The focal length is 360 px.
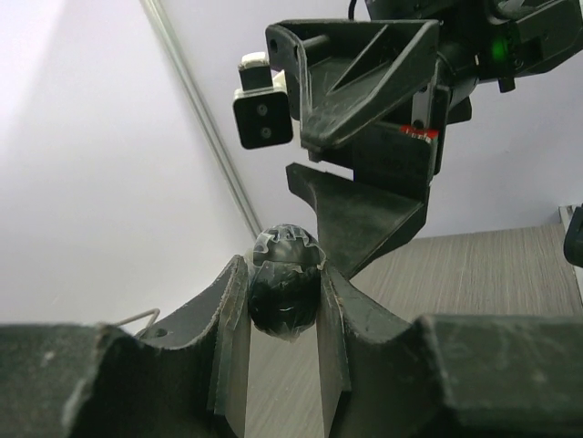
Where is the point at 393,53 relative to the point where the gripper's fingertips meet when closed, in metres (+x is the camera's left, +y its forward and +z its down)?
(-0.051, 0.016, -0.096)

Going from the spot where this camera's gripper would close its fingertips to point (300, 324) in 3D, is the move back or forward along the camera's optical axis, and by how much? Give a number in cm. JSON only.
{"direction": "back", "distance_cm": 2.8}

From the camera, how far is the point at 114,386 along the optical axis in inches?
1.41

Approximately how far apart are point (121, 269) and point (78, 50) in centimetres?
44.1

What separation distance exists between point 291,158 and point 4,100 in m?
0.562

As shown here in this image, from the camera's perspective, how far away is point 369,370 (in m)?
0.048

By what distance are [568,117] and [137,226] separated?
83.1 centimetres

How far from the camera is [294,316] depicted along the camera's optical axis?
11.9 centimetres

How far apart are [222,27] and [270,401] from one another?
2.501 feet

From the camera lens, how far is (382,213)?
7.58 inches

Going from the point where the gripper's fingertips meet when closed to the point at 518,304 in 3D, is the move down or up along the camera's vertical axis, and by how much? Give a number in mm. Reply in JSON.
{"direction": "down", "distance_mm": 101}

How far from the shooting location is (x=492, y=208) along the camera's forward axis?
712mm

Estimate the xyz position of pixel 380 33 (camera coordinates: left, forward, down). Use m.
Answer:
(-0.040, 0.160, -0.084)

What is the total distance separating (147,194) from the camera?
789 mm

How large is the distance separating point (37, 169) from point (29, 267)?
171 mm

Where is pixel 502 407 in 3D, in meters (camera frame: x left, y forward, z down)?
(-0.018, 0.030, 0.016)

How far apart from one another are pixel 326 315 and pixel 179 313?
0.036 meters

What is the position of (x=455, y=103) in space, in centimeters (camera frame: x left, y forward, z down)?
(-11.7, 25.5, -8.4)

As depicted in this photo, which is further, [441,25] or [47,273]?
[47,273]

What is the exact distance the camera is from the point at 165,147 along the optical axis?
841 mm

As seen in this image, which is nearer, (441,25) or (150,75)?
(441,25)

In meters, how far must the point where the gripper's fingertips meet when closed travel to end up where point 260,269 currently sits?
0.030

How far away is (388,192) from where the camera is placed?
0.212m

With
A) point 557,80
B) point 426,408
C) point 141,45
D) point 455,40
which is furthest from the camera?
point 141,45

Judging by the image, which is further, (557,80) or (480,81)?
(557,80)

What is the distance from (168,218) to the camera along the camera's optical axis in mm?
829

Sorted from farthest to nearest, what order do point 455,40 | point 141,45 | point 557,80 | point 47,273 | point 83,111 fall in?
point 141,45 → point 83,111 → point 47,273 → point 557,80 → point 455,40
